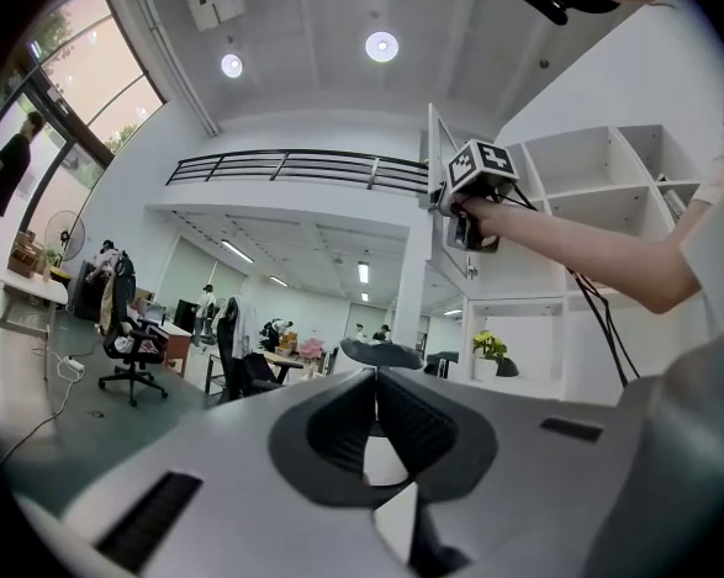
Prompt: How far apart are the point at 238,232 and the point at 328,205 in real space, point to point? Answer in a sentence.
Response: That's roughly 2.56 metres.

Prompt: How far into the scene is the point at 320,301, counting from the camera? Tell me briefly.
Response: Close to 5.88 metres.

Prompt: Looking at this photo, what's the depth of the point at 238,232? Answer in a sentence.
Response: It's roughly 3.44 metres from the lens.

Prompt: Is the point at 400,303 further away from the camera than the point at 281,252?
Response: no

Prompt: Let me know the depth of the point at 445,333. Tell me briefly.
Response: 5.44 metres.

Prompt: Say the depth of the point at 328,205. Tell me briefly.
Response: 2.12 metres from the camera.

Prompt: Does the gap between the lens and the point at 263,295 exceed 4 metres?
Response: yes

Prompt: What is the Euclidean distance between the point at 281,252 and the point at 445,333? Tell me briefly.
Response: Best guess: 5.16 metres.

